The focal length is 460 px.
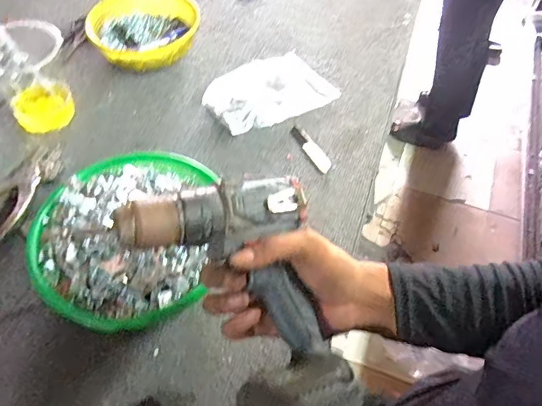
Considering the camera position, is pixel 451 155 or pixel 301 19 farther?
pixel 451 155

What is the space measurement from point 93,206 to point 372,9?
27.14 inches

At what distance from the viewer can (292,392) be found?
339mm

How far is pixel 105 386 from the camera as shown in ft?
1.640

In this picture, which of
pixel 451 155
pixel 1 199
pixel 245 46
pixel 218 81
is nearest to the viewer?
pixel 1 199

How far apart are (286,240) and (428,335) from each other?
0.507 ft

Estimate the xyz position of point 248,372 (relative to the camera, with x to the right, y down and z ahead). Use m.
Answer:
(-0.025, 0.188, 0.513)

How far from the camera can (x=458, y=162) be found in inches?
85.17

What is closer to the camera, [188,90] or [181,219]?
[181,219]

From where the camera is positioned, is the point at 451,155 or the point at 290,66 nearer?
the point at 290,66

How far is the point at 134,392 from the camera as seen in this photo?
1.627 feet

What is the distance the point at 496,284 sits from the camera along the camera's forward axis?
409mm

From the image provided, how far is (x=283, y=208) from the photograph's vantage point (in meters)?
0.383

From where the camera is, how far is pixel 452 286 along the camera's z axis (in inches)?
16.05

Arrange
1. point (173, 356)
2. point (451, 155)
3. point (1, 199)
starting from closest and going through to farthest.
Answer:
point (173, 356), point (1, 199), point (451, 155)

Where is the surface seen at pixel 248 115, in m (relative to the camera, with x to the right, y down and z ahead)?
(-0.037, -0.140, 0.737)

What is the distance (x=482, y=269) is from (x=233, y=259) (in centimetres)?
23.2

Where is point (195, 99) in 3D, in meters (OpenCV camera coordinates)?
(-0.125, -0.173, 0.767)

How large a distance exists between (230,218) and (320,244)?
7.7 cm

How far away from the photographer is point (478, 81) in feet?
7.798

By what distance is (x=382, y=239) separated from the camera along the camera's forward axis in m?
1.870

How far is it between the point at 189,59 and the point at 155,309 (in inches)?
19.63

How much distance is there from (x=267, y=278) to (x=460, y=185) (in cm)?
190.8
